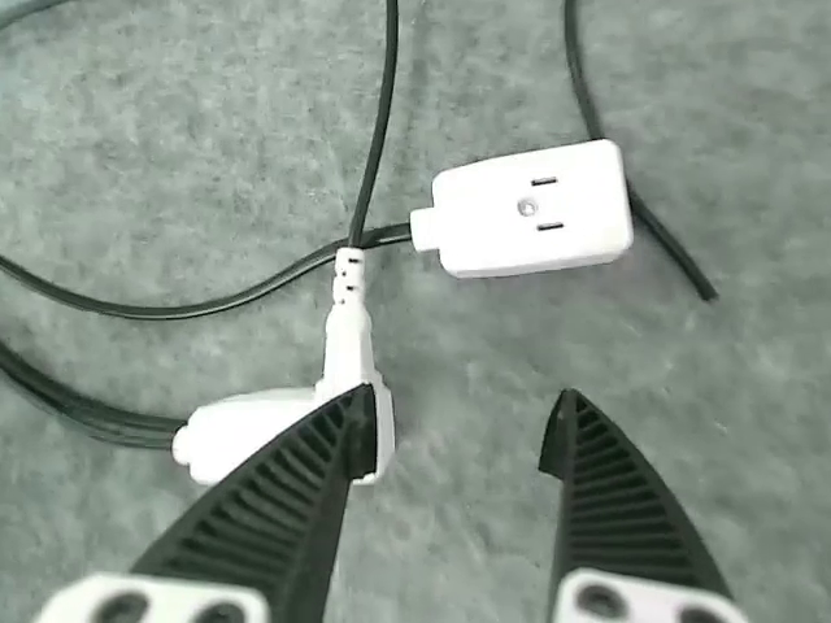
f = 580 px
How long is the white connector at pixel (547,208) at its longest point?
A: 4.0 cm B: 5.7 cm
B
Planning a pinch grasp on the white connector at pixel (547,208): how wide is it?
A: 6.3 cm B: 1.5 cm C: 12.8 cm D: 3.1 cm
D
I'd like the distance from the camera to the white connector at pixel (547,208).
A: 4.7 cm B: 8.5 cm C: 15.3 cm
C
